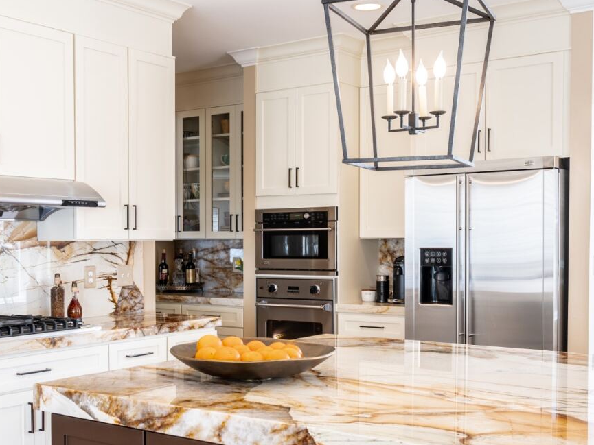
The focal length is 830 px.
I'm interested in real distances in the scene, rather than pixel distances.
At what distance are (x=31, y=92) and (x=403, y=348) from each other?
2147 mm

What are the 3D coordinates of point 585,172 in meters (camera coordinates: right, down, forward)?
(1.55, -0.26, 4.61)

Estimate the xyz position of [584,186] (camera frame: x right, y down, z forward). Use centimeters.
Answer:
(155, -19, 461)

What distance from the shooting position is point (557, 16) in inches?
185

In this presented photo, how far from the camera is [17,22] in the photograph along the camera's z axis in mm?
3824

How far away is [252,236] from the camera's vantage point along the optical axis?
5676 millimetres

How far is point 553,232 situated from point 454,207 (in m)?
0.56

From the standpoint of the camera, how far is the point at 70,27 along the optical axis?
408cm

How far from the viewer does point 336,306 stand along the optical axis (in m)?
5.31

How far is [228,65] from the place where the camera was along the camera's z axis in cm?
613

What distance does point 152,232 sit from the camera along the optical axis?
14.9ft

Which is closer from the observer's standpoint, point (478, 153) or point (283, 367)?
point (283, 367)

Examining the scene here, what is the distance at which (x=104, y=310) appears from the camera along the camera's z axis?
4579 mm

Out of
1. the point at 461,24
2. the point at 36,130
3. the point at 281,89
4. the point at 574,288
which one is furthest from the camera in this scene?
the point at 281,89

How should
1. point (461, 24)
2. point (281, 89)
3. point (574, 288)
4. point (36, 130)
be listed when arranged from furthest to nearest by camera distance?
point (281, 89)
point (574, 288)
point (36, 130)
point (461, 24)

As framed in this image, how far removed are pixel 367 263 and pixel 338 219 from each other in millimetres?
521

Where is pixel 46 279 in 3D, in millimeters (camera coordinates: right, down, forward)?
(-1322, 300, 4283)

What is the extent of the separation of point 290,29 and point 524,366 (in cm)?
314

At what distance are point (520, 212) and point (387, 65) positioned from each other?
9.36ft

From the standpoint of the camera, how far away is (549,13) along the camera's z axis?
4.71 meters

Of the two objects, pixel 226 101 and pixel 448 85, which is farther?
pixel 226 101

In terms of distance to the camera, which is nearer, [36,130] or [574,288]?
[36,130]

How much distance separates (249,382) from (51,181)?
203 centimetres
